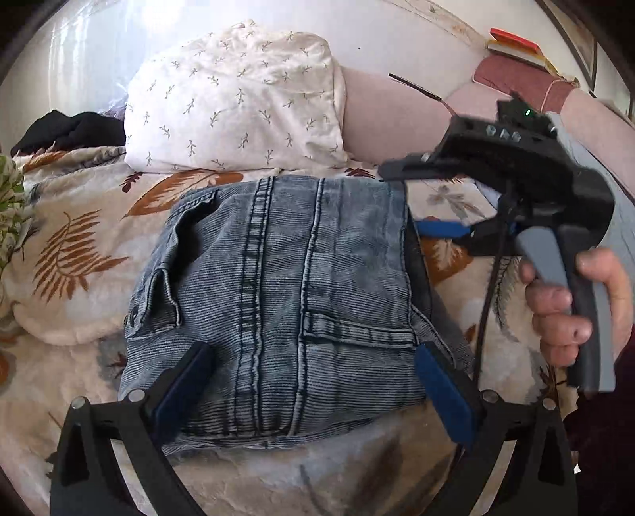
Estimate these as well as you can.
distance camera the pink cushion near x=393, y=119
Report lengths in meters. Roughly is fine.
Its depth is about 0.44 metres.
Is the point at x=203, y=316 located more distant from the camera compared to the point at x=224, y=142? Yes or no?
no
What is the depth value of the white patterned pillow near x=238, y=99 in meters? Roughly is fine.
Maybe 0.27 metres.
